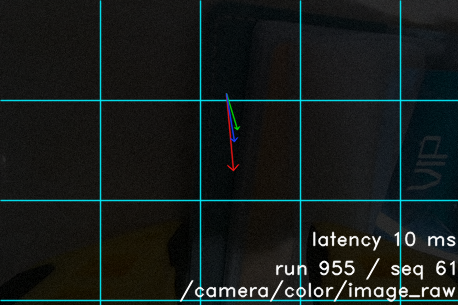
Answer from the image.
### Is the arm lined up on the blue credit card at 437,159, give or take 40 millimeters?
no

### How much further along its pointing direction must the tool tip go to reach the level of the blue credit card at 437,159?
19 millimeters

